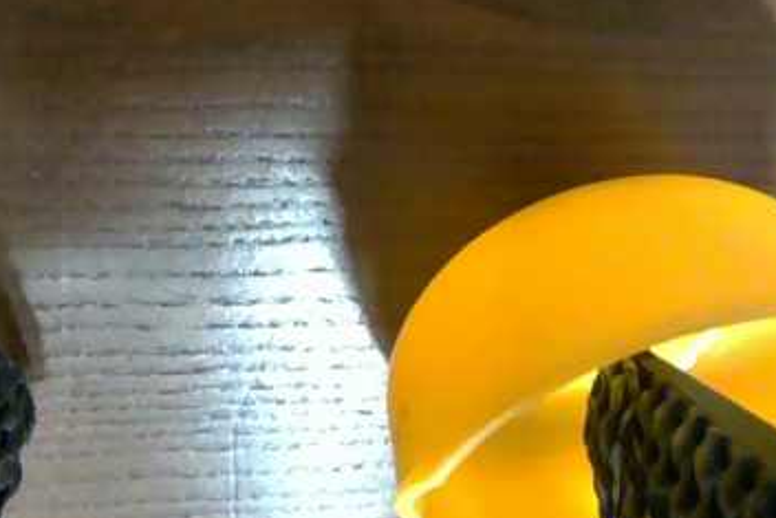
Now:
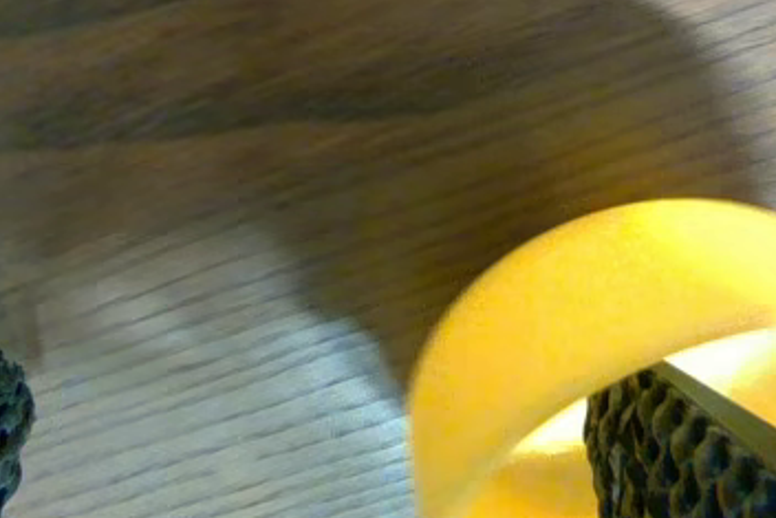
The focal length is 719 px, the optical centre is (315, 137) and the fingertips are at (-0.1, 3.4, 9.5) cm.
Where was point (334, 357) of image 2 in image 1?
[331, 276]
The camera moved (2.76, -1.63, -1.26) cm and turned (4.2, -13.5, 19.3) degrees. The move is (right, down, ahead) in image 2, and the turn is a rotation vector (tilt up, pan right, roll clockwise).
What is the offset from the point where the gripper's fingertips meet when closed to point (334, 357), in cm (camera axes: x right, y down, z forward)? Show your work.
Match in image 1: (331, 276)
Lens distortion: small
Corrected for the turn = (331, 276) rotated by (-4.2, 13.5, -19.3) degrees = (561, 294)
Shift in x = 561 − 334 = 227 px
Pixels from centre = 561 − 315 = 246 px
Depth = (focal length × move right − pixels from centre × move ahead) ÷ shift = (719 × 2.76 − 246 × (-1.26)) ÷ 227 = (1984.44 − (-309.96)) ÷ 227 = 2294.4 ÷ 227 = 10.1 cm
Right of the camera = (x − centre x) × depth ÷ focal length = (334 − 315) × 10.1 ÷ 719 = 0.3 cm
Down from the camera = (y − centre y) × depth ÷ focal length = (357 − 137) × 10.1 ÷ 719 = 3.1 cm
From the fingertips = (right, down, depth) − fingertips = (0.3, 3.1, 10.1) − (-0.1, 3.4, 9.5) = (0.4, -0.3, 0.6) cm
Between the fingers? maybe
